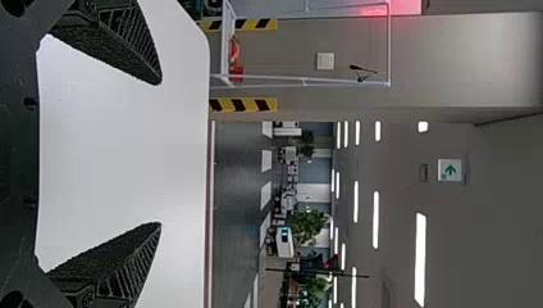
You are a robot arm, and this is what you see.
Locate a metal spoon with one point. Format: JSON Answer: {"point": null}
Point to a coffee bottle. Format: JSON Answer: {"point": null}
